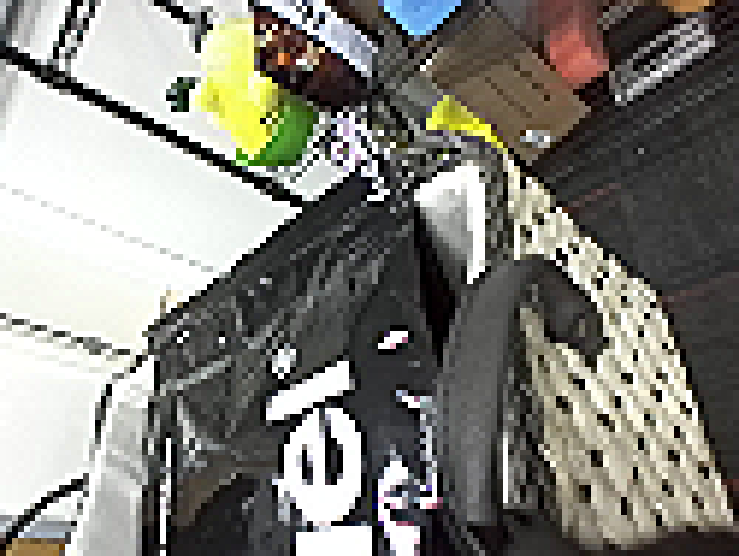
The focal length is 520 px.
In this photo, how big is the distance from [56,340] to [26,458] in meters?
0.595

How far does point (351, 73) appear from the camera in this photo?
0.828m

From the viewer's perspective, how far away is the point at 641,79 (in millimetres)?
1122

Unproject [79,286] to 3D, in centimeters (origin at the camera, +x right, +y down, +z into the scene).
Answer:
(-146.5, 4.6, 264.0)

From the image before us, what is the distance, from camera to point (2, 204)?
1.617m

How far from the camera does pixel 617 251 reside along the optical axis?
1041 mm

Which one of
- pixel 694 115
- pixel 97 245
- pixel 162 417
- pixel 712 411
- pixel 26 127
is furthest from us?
pixel 97 245

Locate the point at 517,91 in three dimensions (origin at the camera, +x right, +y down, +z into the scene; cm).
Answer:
(25.6, -32.2, 88.8)

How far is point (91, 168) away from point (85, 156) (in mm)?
51

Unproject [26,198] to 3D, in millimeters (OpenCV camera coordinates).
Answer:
(-1062, -247, 1621)

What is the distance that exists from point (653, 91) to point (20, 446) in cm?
295.7

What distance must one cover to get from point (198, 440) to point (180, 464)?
0.029m

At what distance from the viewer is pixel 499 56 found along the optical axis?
0.837 metres

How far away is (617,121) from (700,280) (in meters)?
0.434

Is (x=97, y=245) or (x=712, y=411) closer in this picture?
(x=712, y=411)

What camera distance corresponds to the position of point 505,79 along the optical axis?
0.867 m

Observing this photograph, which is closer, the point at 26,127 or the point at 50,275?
the point at 26,127

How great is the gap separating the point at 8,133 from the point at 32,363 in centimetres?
171.2

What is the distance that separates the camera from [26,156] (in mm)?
1502

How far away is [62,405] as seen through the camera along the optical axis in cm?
271.6

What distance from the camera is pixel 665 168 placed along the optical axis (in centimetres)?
102.4

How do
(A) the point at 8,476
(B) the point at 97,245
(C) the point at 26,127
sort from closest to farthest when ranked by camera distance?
(C) the point at 26,127, (B) the point at 97,245, (A) the point at 8,476

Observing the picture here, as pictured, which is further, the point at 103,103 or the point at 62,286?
the point at 62,286
